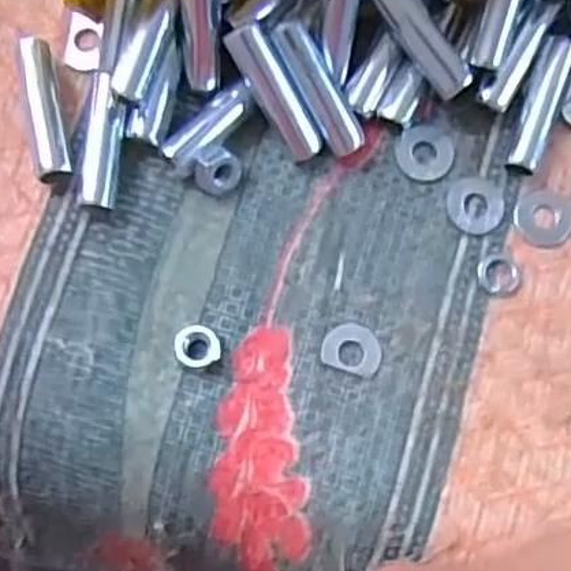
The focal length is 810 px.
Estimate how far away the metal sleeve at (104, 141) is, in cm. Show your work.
Opposite edges: (108, 75), (92, 207)
True size ≈ 4.1 cm
Apparent size = √((108 − 92)² + (207 − 75)²) = 133 px
Distance from the camera = focal length × true size ÷ apparent size = 810 × 4.1 ÷ 133 = 25.0 cm
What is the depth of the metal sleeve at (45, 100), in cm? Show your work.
Opposite edges: (31, 36), (51, 181)
True size ≈ 4.5 cm
Apparent size = √((51 − 31)² + (181 − 36)²) = 146 px
Distance from the camera = focal length × true size ÷ apparent size = 810 × 4.5 ÷ 146 = 25.0 cm
